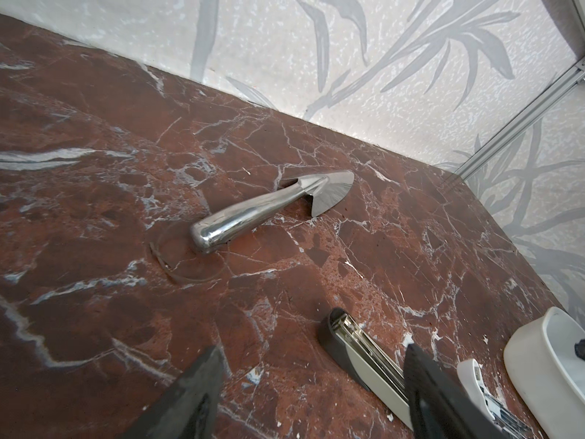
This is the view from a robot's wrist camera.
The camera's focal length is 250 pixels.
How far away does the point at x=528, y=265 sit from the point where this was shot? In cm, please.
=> Close to 56.6 cm.
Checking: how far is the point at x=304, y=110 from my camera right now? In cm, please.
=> It's roughly 48.4 cm from the lens.
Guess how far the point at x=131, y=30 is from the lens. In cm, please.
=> Roughly 34.0 cm from the viewpoint.
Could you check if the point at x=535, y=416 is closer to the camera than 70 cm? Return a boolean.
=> True
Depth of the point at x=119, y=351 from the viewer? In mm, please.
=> 158 mm, roughly.
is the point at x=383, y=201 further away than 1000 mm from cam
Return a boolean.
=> False
